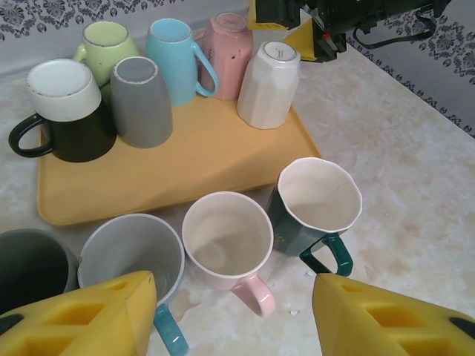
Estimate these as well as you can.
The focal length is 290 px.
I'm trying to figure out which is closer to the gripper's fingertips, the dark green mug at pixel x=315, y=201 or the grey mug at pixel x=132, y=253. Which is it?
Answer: grey mug
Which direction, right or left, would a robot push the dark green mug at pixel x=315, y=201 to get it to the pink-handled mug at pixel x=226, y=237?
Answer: left
